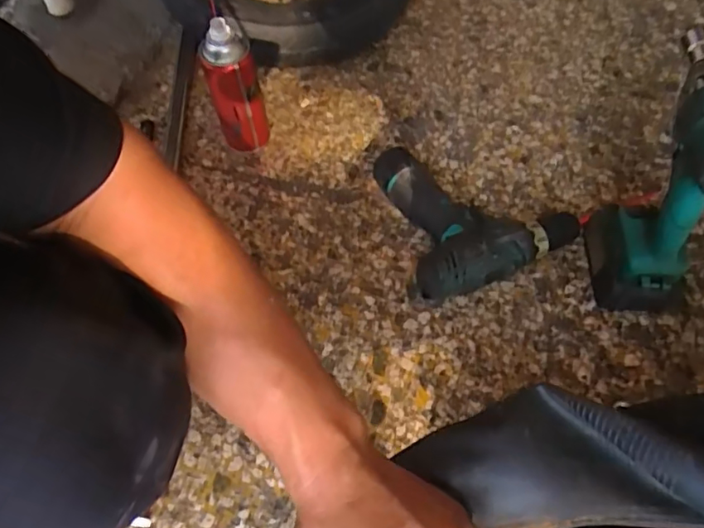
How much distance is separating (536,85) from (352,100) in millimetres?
252

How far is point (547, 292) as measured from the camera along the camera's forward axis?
61.0 centimetres

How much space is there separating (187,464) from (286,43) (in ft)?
1.740

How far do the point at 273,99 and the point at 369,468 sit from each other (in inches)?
23.13

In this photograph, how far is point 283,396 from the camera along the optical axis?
0.967 ft

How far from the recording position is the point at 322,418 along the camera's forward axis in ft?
0.980

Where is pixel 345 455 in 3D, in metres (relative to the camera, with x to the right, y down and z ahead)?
(-0.003, 0.101, 0.295)

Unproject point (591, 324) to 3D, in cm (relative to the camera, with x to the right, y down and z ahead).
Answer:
(25.2, 6.4, 58.8)

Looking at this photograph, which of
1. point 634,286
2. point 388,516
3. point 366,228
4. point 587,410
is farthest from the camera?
point 366,228

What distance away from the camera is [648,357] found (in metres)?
0.569

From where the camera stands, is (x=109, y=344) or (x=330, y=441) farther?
(x=330, y=441)

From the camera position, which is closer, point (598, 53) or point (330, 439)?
point (330, 439)

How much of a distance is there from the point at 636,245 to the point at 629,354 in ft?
0.376

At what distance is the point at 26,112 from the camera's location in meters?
0.247

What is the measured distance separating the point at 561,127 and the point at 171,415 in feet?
2.121

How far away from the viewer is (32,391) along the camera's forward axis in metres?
0.209

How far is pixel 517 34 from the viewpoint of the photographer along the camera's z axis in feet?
2.684

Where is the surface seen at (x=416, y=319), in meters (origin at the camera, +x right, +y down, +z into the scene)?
(0.069, 0.059, 0.603)

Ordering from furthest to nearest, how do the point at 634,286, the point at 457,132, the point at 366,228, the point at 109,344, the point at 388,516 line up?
the point at 457,132 > the point at 366,228 > the point at 634,286 > the point at 388,516 > the point at 109,344

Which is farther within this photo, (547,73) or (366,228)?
(547,73)

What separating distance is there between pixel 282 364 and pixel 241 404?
30 mm

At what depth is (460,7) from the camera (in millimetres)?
844

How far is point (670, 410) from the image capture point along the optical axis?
35.3cm
